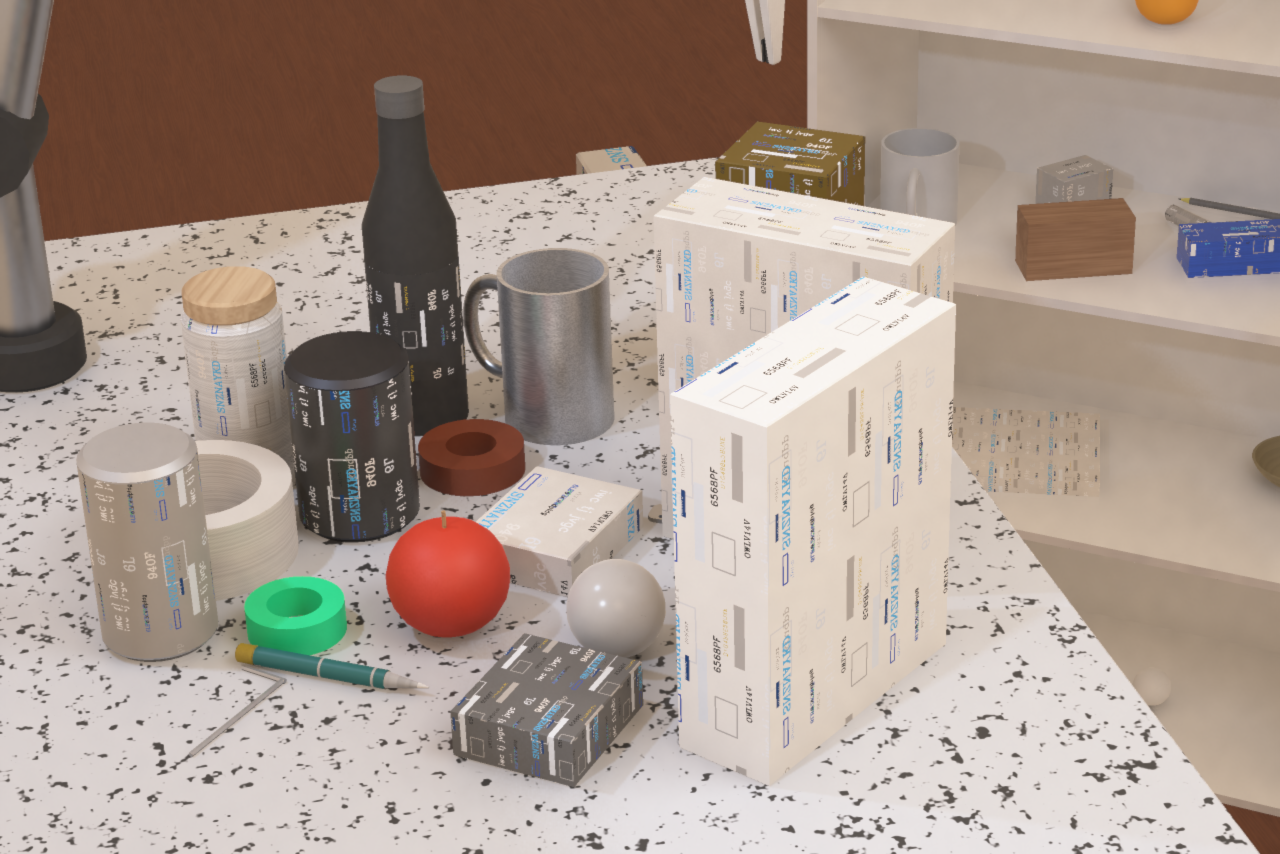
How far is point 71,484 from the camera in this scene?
1.690m

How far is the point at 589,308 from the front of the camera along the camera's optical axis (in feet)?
5.514

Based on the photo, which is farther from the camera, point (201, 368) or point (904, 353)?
point (201, 368)

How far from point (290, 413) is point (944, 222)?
407 mm

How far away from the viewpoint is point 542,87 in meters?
4.808

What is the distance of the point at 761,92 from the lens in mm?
4755

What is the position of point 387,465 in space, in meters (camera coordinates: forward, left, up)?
(1.595, 0.151, -0.023)

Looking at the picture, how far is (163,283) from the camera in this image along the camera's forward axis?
1953mm

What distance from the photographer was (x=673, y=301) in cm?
153.1

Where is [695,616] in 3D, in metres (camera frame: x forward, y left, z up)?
(1.369, -0.028, -0.097)

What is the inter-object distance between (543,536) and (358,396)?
136 mm

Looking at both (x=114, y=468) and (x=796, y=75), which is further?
(x=796, y=75)

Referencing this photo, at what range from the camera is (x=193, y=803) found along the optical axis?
1.386 m

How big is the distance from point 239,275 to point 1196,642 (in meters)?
1.769

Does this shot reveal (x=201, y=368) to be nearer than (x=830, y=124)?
Yes

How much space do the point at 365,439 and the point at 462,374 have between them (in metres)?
0.167

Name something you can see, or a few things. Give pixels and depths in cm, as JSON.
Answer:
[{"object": "box", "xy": [562, 526], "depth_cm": 157.3}]

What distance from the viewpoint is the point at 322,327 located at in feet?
6.169
